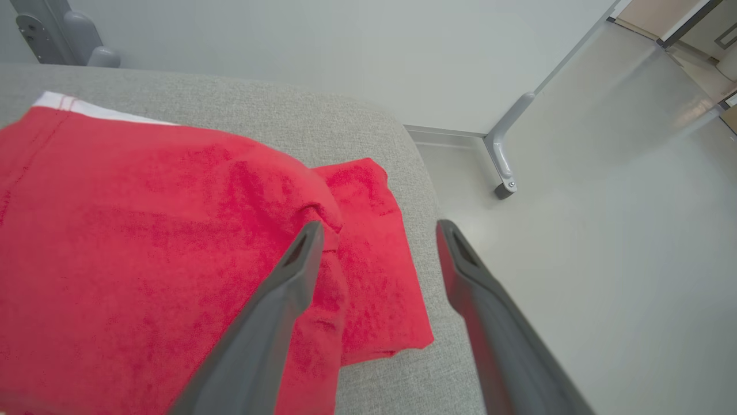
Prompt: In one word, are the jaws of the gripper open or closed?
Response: Open

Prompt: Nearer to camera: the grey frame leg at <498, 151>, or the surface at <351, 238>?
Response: surface at <351, 238>

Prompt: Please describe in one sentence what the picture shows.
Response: The picture shows a piece of red fabric on a grey speckled surface beneath two gripper fingers, with a pale panel and a smooth grey floor beyond.

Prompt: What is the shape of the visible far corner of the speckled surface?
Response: The corner is rounded.

